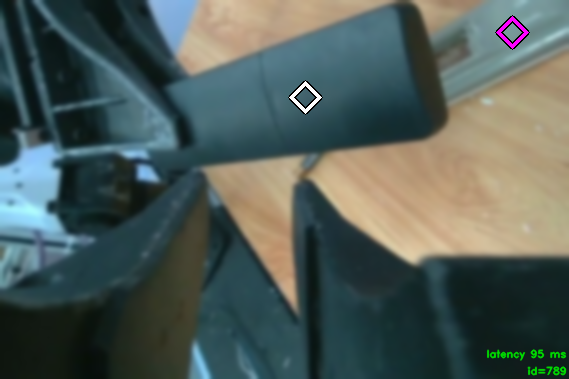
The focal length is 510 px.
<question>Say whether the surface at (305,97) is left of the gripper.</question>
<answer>Nope.</answer>
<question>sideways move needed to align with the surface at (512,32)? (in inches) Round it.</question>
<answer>Right: 5 inches.</answer>
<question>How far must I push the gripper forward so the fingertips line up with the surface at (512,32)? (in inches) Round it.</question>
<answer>~5 inches.</answer>
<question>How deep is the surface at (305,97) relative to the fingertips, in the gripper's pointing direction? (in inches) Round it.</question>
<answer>~1 inch.</answer>
